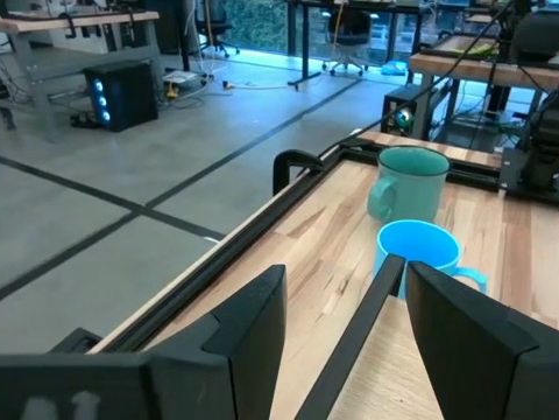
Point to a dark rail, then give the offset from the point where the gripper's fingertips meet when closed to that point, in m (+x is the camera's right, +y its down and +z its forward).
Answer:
[318, 175], offset (0.055, -0.084, 0.593)

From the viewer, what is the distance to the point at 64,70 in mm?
3073

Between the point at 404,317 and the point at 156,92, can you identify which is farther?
the point at 156,92

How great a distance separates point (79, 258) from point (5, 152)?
163.9 cm

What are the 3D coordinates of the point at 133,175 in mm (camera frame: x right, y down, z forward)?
(-973, -230, 2614)

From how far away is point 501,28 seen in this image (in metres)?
1.65

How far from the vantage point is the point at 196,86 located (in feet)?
14.51

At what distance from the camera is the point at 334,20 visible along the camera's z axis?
4515 mm

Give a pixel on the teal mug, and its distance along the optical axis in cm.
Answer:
(411, 181), 51.7 cm

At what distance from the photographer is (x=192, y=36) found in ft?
16.07

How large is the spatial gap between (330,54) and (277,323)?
5.39 metres

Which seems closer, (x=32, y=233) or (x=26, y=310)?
(x=26, y=310)

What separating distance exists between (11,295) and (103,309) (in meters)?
0.42

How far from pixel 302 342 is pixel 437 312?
33.4cm

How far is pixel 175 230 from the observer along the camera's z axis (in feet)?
6.75

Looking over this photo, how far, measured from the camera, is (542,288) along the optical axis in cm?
44.8

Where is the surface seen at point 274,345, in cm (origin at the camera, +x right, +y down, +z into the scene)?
(-0.1, 3.1, 8.7)

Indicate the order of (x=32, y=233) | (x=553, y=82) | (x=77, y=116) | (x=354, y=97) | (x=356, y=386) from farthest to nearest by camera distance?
(x=354, y=97)
(x=77, y=116)
(x=32, y=233)
(x=553, y=82)
(x=356, y=386)

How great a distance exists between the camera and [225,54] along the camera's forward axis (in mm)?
5693
